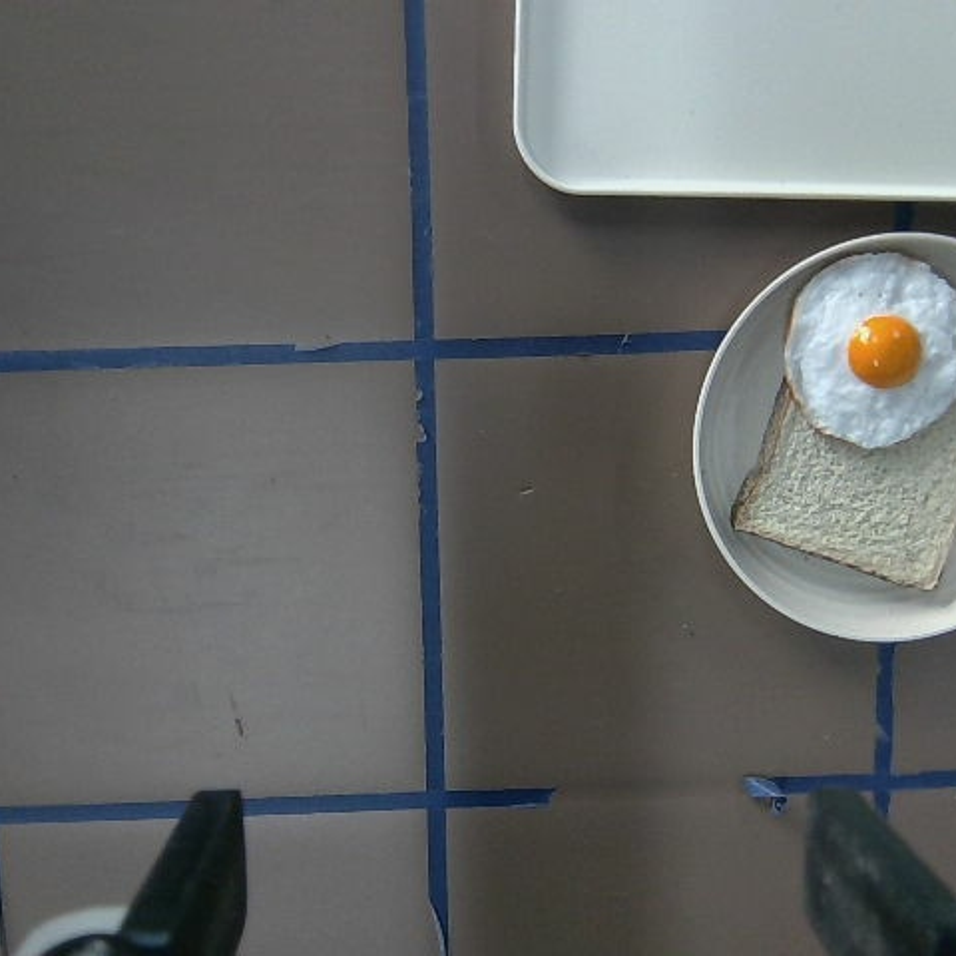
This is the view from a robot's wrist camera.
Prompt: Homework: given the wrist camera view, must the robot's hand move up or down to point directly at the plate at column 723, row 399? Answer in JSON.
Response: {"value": "up"}

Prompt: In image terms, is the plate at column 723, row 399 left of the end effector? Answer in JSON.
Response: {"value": false}

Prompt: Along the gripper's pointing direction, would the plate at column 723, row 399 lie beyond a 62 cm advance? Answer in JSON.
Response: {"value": false}

